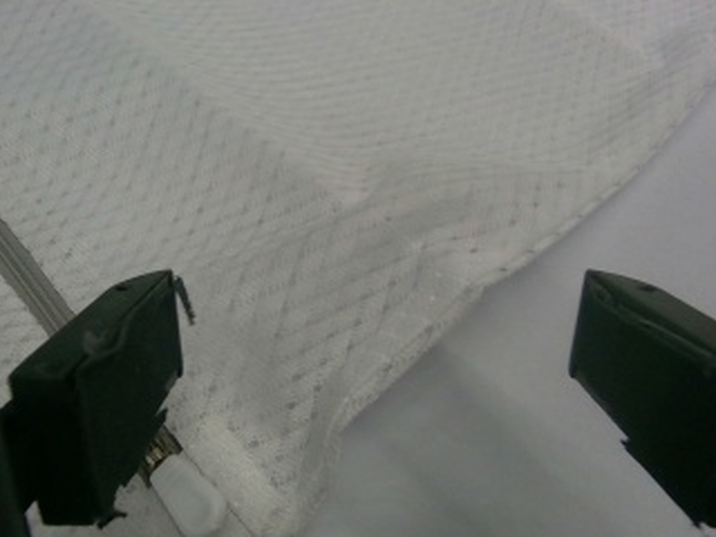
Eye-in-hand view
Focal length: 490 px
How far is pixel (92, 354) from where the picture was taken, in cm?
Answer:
6.5 centimeters
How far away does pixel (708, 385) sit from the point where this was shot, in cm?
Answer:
6.3 centimeters
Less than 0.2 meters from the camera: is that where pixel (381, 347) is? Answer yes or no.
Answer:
Yes
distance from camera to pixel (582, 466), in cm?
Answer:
12.7 centimeters
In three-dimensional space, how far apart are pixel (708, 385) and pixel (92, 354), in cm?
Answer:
8.1 centimeters
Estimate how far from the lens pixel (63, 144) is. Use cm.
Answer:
16.0 centimeters
